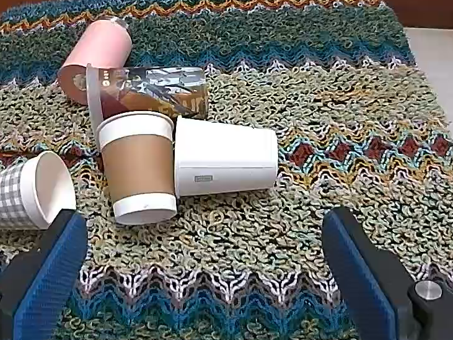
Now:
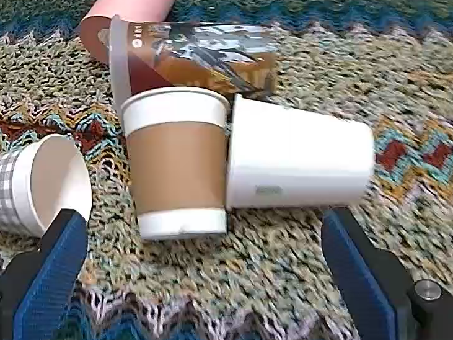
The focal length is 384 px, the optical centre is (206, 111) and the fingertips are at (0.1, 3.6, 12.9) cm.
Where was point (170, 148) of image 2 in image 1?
[133, 154]
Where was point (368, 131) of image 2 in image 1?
[275, 135]
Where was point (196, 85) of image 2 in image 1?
[149, 110]
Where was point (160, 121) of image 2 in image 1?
[125, 135]
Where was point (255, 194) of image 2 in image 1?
[194, 182]
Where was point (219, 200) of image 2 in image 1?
[169, 188]
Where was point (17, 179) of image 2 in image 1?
[24, 182]
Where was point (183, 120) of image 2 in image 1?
[141, 133]
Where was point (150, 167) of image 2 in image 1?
[119, 168]
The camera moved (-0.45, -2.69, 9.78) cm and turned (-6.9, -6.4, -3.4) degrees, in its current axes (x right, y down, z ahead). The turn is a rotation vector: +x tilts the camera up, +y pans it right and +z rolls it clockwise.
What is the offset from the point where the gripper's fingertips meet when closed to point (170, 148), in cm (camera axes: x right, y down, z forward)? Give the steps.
In image 1: (133, 154)
Lens distortion: small
Without the rotation = (133, 154) rotated by (6.9, 6.4, 3.4) degrees = (176, 104)
Shift in y = 104 − 148 = -44 px
Pixels from centre = 104 − 111 = -7 px
Depth = (focal length × move down − pixels from centre × move ahead) ÷ shift = (384 × (-2.69) − (-7) × 9.78) ÷ (-44) = (-1032.96 − (-68.46)) ÷ (-44) = -964.5 ÷ (-44) = 21.9 cm
Right of the camera = (x − centre x) × depth ÷ focal length = (170 − 206) × 21.9 ÷ 384 = -2.1 cm
Down from the camera = (y − centre y) × depth ÷ focal length = (148 − 111) × 21.9 ÷ 384 = 2.1 cm
Offset = (right, down, depth) − fingertips = (-2.1, 2.1, 21.9) − (0.1, 3.6, 12.9) = (-2.2, -1.5, 9.0) cm
Would the fingertips close on that exact spot? no
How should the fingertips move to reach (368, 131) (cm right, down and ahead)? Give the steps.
In image 1: (275, 135)
Lens distortion: too large to triangulate
Depth by eye ≈ 21.5 cm
Right of the camera ≈ 9.7 cm
Down from the camera ≈ 1.2 cm
Offset = (right, down, depth) − fingertips = (9.7, 1.2, 21.5) − (0.1, 3.6, 12.9) = (9.6, -2.4, 8.6) cm
Would the fingertips close on that exact spot? no
